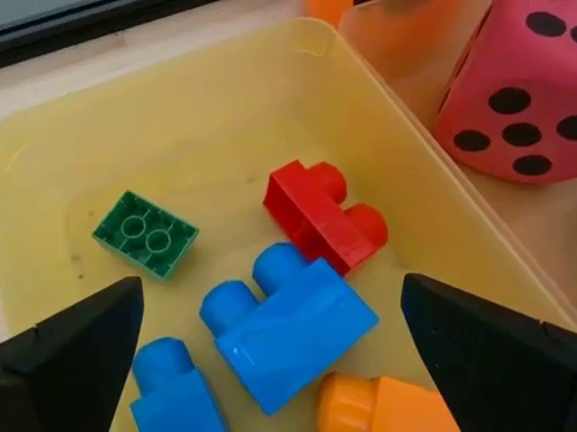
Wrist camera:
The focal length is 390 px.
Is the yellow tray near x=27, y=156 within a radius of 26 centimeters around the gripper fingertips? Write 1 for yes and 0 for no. 1
